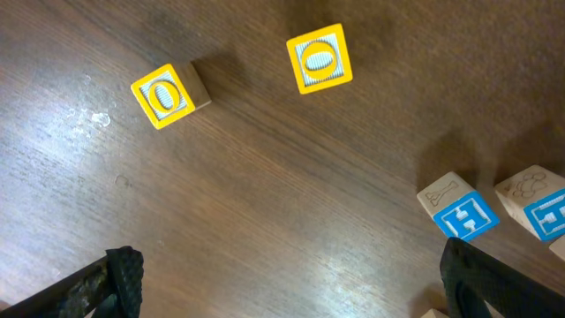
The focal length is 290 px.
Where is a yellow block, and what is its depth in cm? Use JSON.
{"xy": [319, 48], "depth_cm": 15.3}
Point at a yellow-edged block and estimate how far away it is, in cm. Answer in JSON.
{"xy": [169, 92], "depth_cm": 16.8}
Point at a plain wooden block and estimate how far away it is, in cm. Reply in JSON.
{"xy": [534, 184], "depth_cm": 18.0}
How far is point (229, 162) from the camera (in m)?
0.21
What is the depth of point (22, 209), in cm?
24.9
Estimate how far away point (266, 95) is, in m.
0.20
